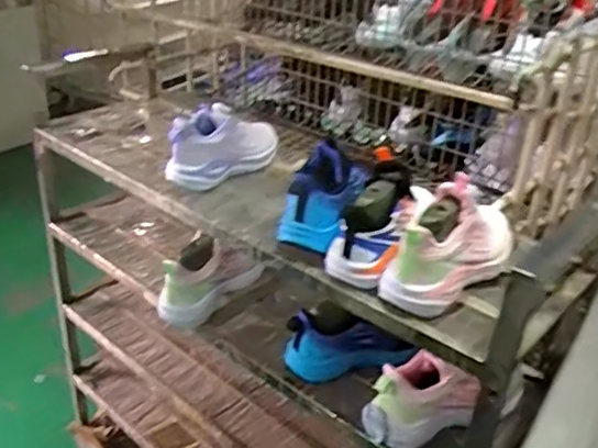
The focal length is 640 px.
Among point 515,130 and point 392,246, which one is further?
point 515,130

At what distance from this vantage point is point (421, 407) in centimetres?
81.0

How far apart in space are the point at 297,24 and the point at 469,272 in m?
1.06

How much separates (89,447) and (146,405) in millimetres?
262

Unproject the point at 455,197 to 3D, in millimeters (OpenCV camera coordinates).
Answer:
(188, -32, 783)

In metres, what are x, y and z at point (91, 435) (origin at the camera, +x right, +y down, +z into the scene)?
(-0.510, 0.521, 1.554)

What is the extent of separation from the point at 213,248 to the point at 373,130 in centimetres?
65.1

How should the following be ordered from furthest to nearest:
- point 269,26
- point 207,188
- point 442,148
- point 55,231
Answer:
1. point 269,26
2. point 442,148
3. point 55,231
4. point 207,188

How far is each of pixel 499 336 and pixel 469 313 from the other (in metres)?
0.08

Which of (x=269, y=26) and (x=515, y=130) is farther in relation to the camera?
(x=269, y=26)

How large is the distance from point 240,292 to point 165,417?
424 mm

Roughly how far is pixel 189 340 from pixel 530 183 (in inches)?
28.10

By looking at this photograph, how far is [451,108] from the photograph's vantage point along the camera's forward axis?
1.34 metres

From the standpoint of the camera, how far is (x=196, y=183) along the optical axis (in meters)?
1.01

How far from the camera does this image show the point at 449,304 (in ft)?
2.57

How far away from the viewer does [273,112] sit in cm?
176.7

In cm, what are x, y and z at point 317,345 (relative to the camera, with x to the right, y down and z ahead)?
(2.6, 17.6, 93.3)

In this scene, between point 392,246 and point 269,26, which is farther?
point 269,26

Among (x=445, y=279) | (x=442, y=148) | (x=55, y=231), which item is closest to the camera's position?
(x=445, y=279)

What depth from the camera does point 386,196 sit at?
2.701 feet

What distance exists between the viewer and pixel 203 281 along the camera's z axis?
1045 millimetres

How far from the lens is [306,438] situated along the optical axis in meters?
1.14

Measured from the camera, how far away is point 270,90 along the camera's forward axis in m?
1.77
